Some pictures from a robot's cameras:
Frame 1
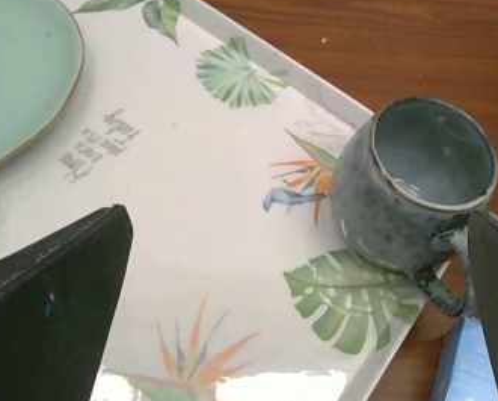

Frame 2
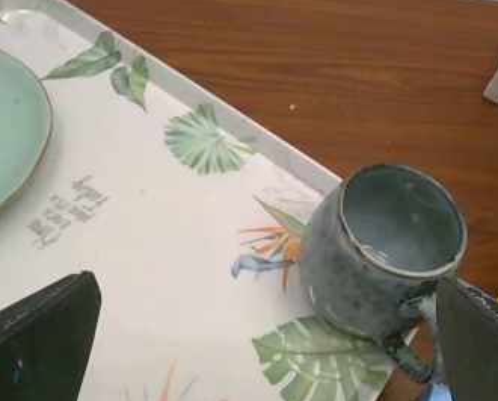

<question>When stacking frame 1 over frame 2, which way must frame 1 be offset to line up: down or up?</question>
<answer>Down</answer>
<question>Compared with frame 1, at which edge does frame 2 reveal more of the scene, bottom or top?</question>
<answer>Top</answer>
